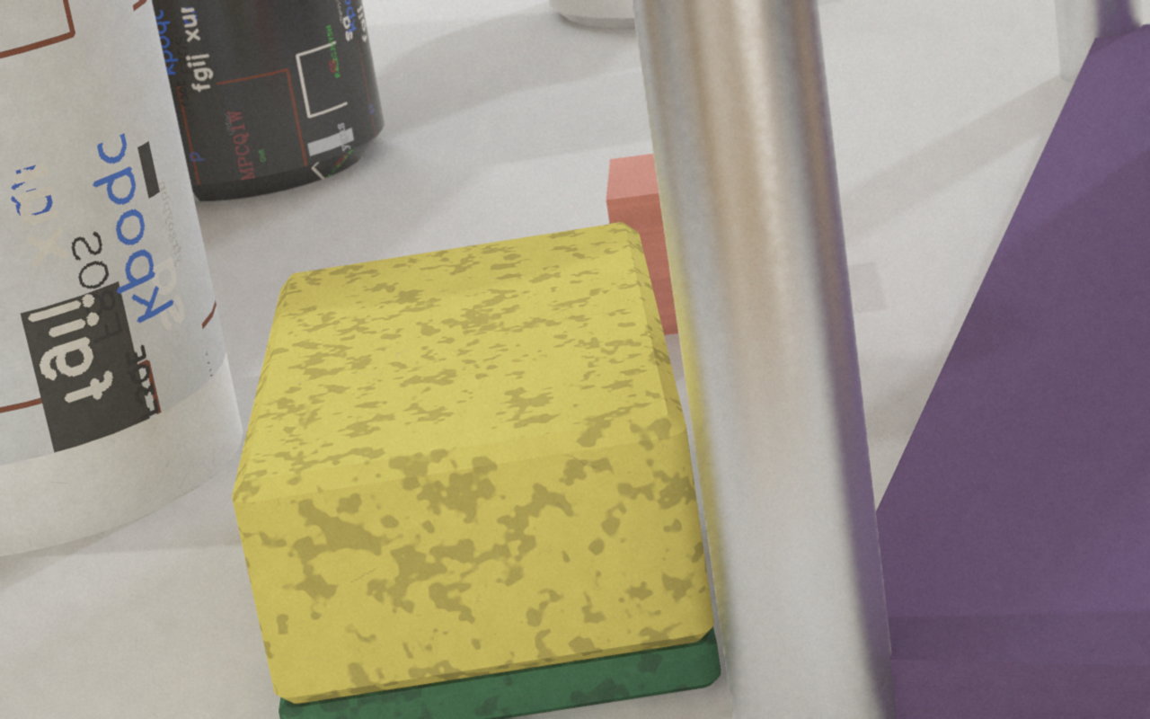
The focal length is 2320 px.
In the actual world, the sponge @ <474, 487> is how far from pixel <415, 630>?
0.8 inches
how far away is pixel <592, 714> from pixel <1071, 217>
6.4 inches
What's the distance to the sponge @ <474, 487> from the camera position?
10.9 inches
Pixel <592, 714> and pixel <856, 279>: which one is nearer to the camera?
pixel <592, 714>
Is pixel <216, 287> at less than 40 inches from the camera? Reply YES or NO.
YES
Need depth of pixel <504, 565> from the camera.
11.1 inches
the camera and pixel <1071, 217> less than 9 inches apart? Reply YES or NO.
NO
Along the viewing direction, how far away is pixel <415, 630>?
11.2 inches
